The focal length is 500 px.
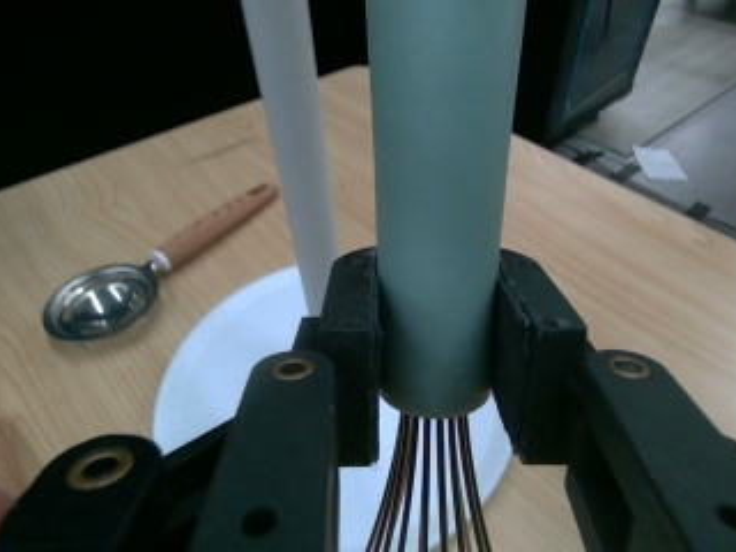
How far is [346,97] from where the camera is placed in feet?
1.901

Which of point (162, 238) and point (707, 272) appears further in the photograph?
point (162, 238)

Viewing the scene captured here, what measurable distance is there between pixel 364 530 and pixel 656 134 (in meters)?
1.944

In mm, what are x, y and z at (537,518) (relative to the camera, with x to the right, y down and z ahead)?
(85, 121, 243)

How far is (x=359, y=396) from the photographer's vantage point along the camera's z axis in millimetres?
78

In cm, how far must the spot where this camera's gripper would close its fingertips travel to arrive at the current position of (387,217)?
3.3

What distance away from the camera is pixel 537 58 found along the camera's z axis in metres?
1.408

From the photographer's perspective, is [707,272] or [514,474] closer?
[514,474]

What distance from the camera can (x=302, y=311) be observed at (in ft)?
1.098

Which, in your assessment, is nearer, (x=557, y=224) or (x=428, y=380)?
(x=428, y=380)

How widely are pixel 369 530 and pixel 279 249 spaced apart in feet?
0.736

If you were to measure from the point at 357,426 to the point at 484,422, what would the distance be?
8.28 inches

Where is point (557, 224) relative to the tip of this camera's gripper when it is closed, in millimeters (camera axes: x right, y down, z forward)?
(140, -49, 291)

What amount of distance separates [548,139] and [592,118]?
1.142 ft

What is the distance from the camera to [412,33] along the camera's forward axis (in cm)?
7.2

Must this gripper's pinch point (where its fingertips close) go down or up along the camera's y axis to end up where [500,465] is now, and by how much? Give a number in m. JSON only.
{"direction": "down", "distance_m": 0.091}

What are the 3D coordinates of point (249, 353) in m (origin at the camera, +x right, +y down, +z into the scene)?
(-0.072, 0.048, 0.314)

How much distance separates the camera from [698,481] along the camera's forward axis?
0.050 m

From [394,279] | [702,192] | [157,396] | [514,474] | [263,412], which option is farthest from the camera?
[702,192]

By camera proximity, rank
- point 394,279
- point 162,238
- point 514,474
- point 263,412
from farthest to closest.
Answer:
point 162,238 > point 514,474 > point 394,279 > point 263,412

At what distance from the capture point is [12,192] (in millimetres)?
474

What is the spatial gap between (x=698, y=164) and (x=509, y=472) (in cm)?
175.6

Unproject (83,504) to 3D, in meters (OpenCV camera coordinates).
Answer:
(-0.030, 0.024, 0.054)

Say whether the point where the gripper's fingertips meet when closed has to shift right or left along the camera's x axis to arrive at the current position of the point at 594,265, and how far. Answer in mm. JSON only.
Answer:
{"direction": "right", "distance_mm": 155}

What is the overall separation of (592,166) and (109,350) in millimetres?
1640

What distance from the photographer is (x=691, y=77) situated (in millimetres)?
2063

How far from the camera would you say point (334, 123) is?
0.539 metres
